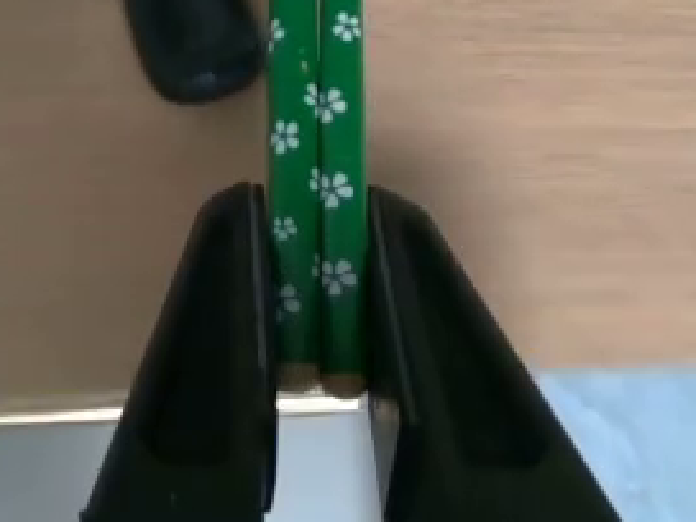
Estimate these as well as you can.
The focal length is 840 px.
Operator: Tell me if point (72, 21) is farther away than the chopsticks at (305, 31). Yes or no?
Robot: Yes
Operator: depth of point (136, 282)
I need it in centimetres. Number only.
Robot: 17.4
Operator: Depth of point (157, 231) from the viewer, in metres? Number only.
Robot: 0.177
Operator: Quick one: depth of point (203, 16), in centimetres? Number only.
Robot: 16.9
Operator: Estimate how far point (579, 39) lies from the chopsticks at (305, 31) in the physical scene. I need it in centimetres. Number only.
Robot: 9.1
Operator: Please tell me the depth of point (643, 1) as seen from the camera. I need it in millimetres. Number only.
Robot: 207
